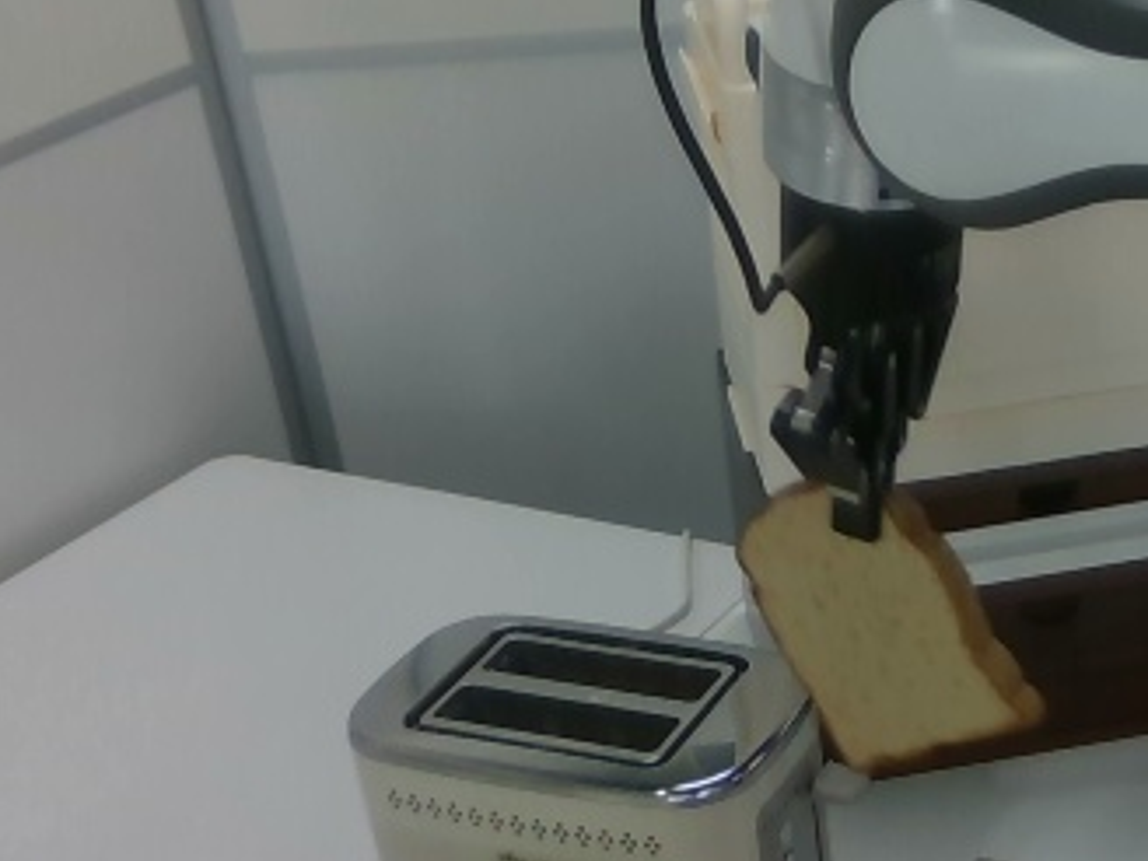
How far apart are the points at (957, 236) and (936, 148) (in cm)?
18.5
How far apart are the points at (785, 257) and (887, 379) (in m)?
0.066
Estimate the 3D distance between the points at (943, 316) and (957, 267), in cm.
7.6
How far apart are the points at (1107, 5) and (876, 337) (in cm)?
26.2
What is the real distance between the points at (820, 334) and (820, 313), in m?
0.010
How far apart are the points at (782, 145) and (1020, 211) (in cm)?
16.0
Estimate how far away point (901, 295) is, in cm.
84.5
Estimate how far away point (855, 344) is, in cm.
86.3
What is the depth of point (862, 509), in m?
0.945
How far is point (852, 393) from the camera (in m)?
0.880
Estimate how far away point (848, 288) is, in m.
0.843
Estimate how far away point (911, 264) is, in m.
0.837
